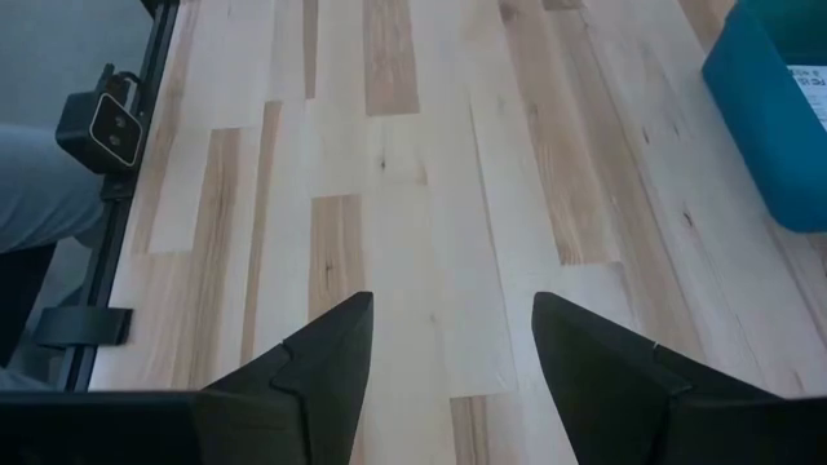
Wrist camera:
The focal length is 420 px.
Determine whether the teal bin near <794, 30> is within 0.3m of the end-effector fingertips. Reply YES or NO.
NO
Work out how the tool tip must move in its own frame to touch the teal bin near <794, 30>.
right by 0.306m / up by 0.095m / forward by 0.291m
